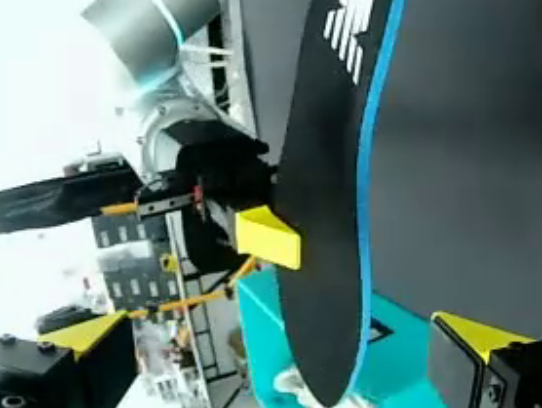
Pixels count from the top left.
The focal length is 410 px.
The insole located at (338, 174) is farther from the camera than the spot at pixel (371, 49) by 3.0 centimetres.
From the viewpoint of this photo, the spot at pixel (154, 326) is 318.9 centimetres away.
The depth of the spot at pixel (293, 4) is 64.2 centimetres.
In camera coordinates, the spot at pixel (390, 360) has a depth of 43.7 centimetres.
Relative to the camera, the spot at pixel (513, 38) sits at a depth of 30.8 centimetres.
The camera is separated from the spot at pixel (320, 274) by 20.1 centimetres.
A string stretched from the spot at pixel (371, 49) to the insole located at (338, 174) would measure 5.5 centimetres.
The spot at pixel (6, 284) has a depth from the camera of 274.4 centimetres.
